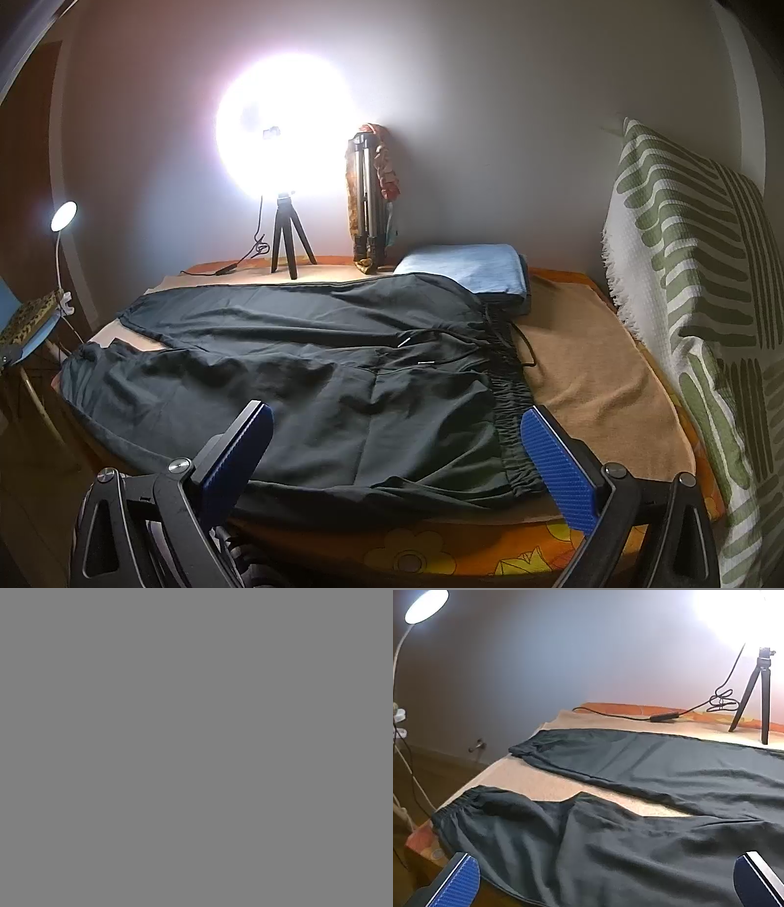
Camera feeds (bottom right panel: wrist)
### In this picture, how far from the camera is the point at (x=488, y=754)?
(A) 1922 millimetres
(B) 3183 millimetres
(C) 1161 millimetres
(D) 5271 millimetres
C

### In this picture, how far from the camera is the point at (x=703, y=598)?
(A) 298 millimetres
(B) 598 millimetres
B

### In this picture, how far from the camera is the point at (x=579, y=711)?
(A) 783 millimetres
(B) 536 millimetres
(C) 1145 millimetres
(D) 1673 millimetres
A

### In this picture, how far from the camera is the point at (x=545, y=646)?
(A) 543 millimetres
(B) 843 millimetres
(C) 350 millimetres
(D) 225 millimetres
B

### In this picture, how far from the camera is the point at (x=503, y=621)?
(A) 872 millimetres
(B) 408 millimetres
A

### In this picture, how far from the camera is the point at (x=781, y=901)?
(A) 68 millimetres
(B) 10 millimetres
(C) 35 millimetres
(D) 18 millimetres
A

